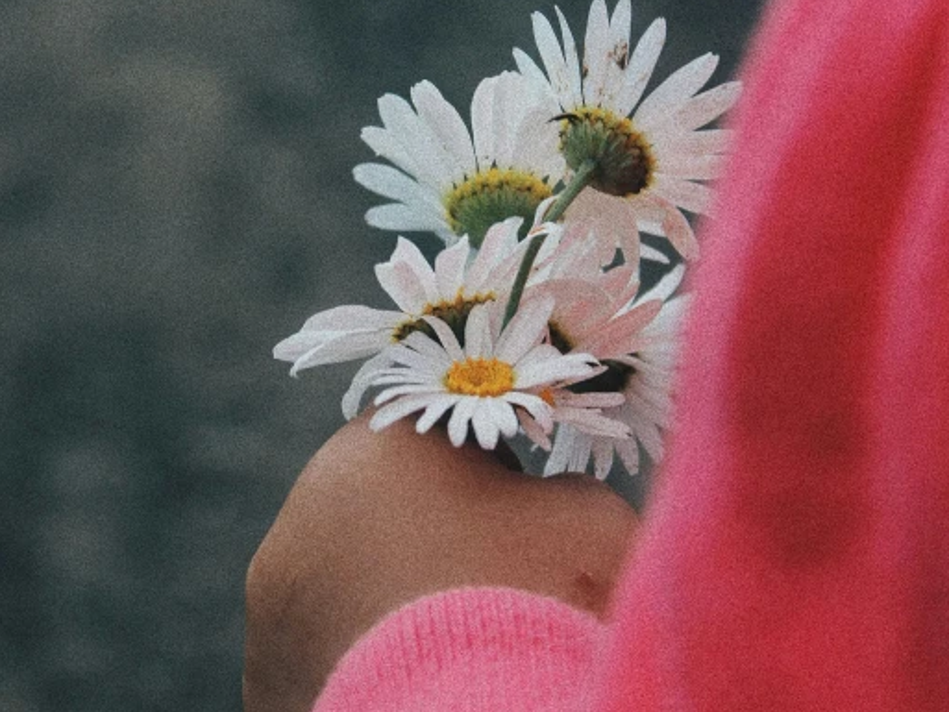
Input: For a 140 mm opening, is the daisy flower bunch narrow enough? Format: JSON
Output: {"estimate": true}
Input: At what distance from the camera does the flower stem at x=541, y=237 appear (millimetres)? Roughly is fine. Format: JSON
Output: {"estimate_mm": 648}
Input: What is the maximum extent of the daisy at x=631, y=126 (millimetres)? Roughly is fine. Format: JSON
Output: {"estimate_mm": 63}
